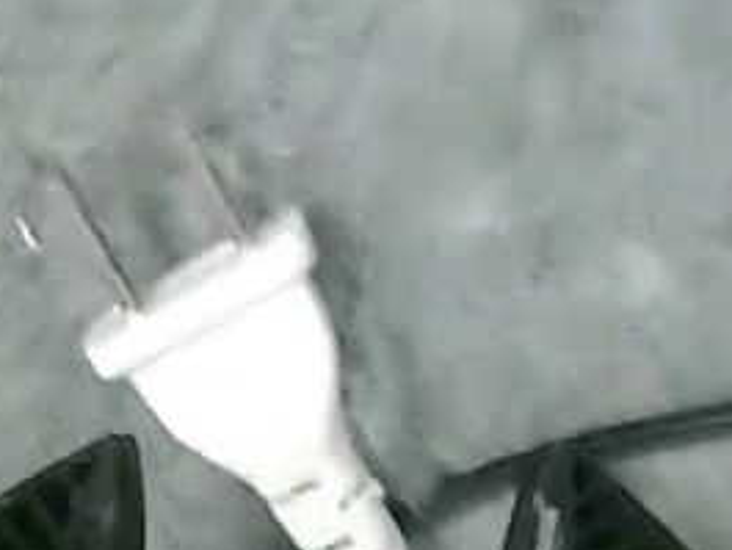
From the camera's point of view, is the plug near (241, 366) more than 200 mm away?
No
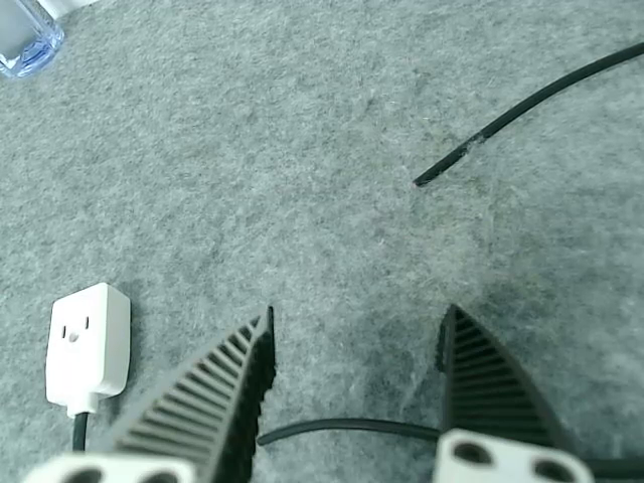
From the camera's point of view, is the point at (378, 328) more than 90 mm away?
Yes
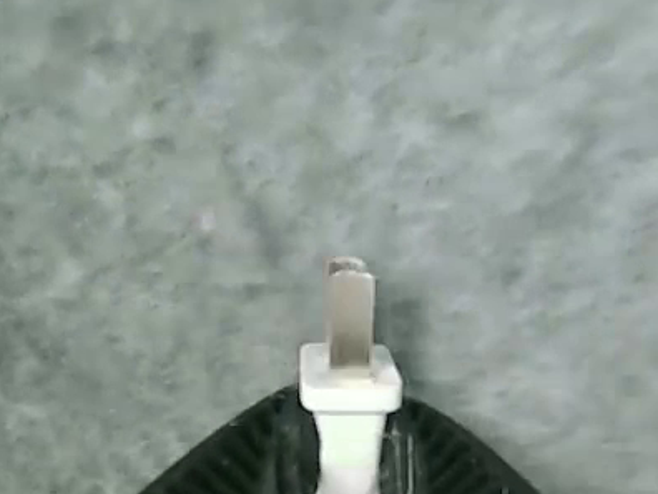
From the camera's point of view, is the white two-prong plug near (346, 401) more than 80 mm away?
Yes
